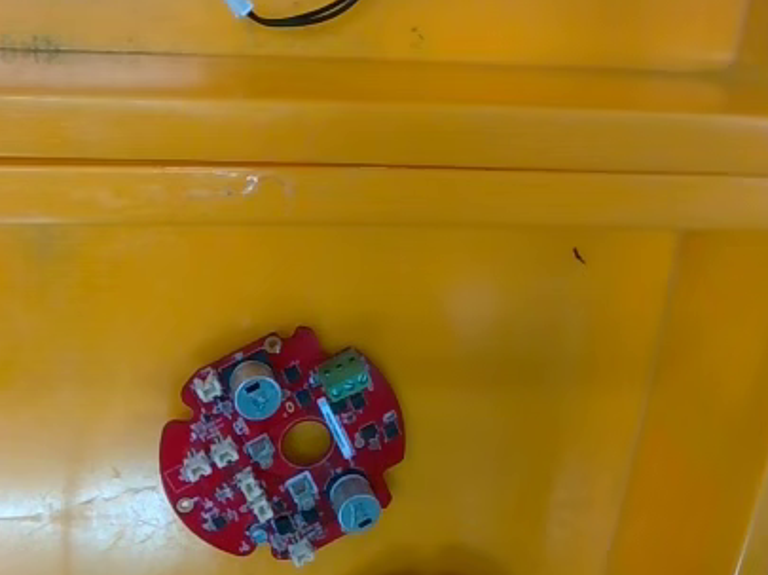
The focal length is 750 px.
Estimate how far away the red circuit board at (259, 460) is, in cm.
27.9
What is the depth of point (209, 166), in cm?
18.1
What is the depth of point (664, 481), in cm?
28.4
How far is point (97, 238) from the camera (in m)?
0.249
